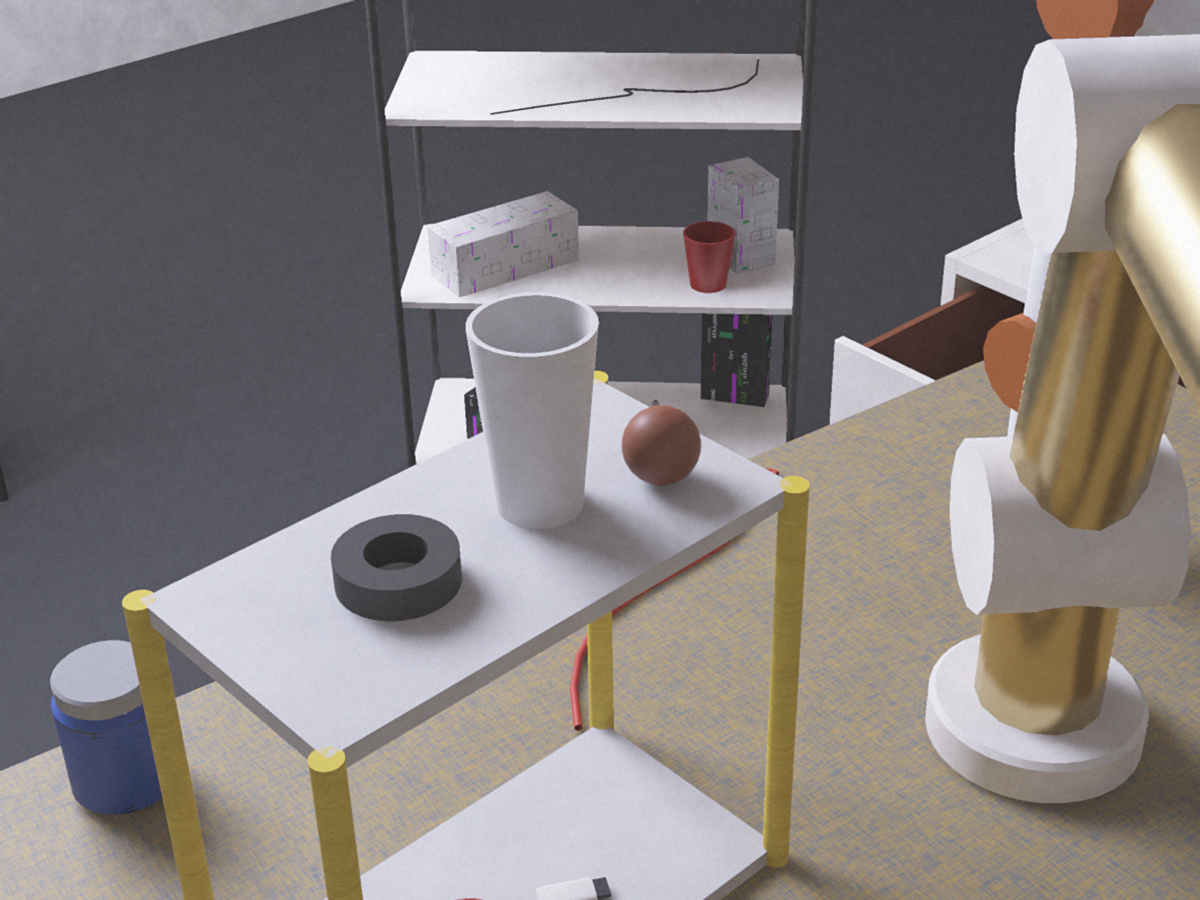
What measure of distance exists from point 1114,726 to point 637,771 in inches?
12.23

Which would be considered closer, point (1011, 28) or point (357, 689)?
point (357, 689)

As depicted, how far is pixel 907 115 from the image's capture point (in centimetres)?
410.6

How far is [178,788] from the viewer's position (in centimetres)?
93.2

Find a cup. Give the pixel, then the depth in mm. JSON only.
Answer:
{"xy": [535, 402], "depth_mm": 868}

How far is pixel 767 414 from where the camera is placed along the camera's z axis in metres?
2.52

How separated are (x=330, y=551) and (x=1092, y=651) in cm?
49.6

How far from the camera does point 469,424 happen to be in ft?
8.08

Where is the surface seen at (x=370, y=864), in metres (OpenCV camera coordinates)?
(-0.143, 0.259, 1.103)

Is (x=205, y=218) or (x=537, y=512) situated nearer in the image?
(x=537, y=512)

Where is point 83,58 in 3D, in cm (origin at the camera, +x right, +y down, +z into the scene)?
(-128.4, -97.3, 439.5)

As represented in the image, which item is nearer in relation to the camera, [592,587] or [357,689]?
[357,689]

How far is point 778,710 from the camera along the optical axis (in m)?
1.03

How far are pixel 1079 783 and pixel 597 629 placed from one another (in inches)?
12.67

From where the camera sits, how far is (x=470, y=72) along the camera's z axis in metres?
2.28

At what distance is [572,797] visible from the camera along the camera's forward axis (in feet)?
3.72

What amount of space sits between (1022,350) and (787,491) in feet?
1.28

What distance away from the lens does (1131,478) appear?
1.02 metres
